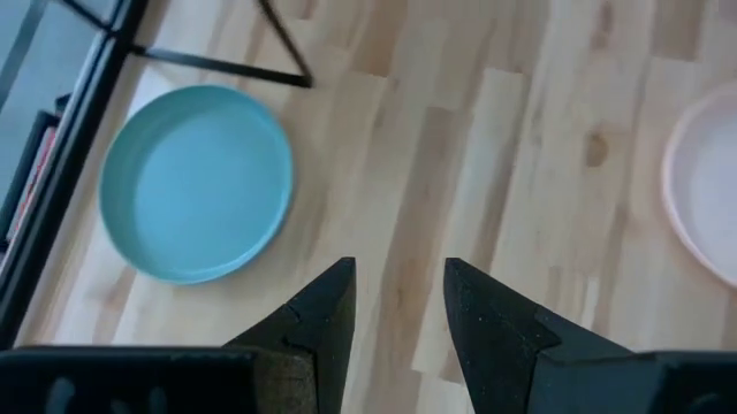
remaining TCP advance to the teal plate at (197, 182) = 24.7cm
hand lateral shift for the teal plate at (197, 182) = 17.7cm to the left
